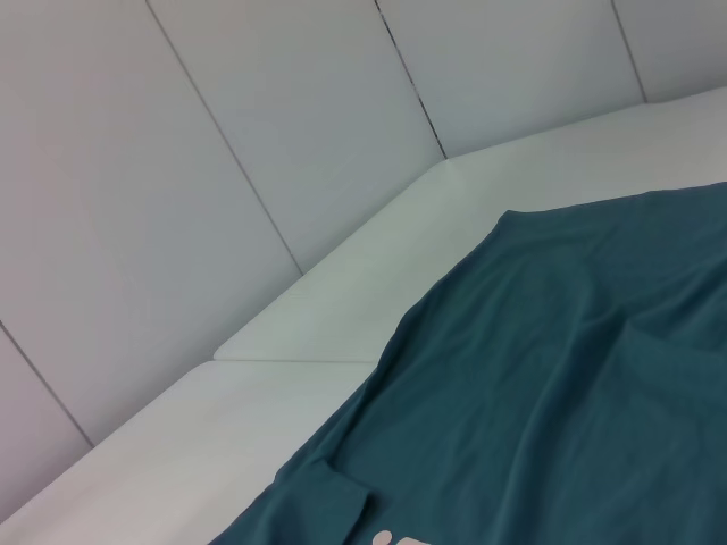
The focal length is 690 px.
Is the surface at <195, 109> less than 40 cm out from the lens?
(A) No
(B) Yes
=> A
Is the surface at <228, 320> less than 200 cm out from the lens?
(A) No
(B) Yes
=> B
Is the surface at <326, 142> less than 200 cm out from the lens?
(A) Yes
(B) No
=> A
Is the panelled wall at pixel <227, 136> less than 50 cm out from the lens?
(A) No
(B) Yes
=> A
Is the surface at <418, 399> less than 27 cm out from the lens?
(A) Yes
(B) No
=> B
